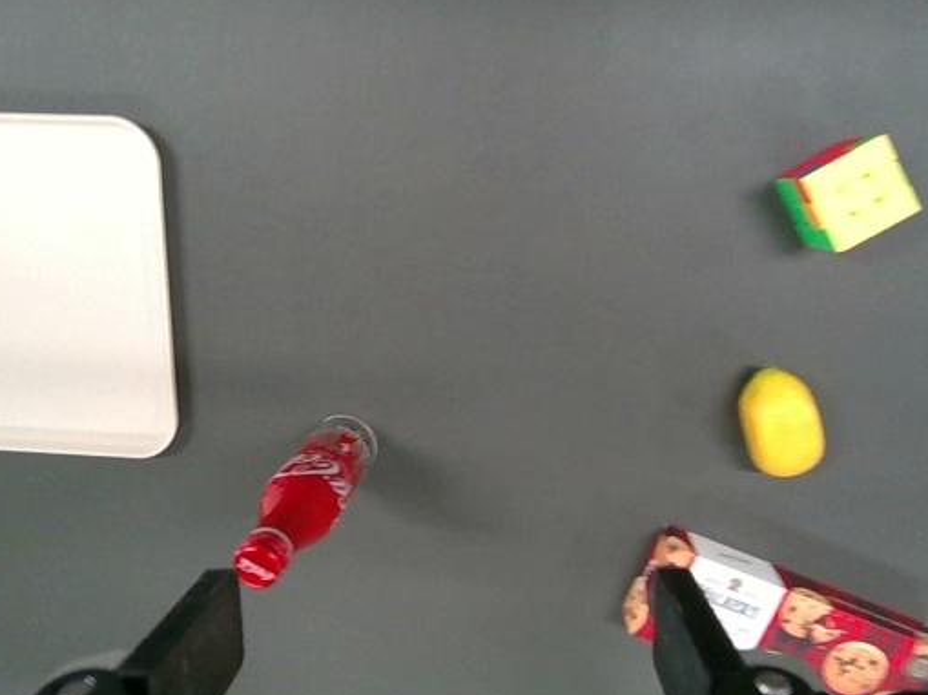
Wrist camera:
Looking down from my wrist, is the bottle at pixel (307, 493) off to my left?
yes
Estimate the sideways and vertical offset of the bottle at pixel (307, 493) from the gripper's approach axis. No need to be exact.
4 inches to the left, 3 inches down
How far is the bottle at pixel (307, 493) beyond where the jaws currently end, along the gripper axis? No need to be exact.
11 inches
